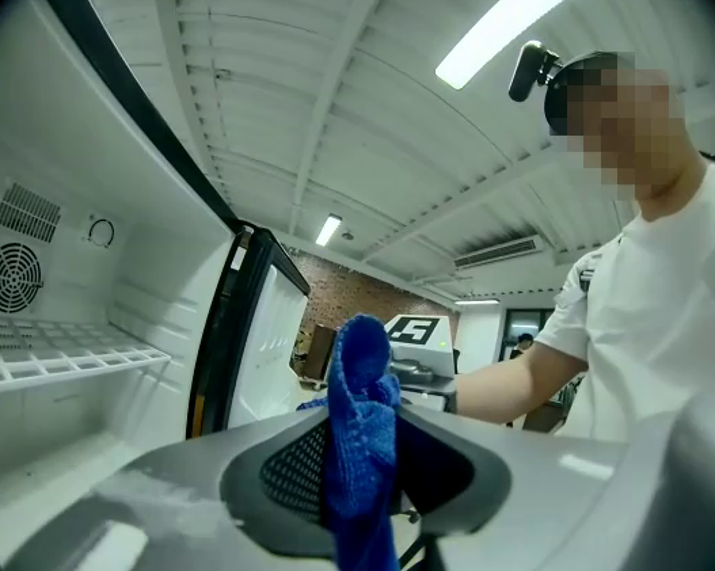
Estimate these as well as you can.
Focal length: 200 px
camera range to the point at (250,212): 3.84 m
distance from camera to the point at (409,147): 1.79 m
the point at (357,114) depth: 1.56 m
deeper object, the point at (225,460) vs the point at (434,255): the point at (434,255)
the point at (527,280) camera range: 3.24 m
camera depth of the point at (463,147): 1.60 m
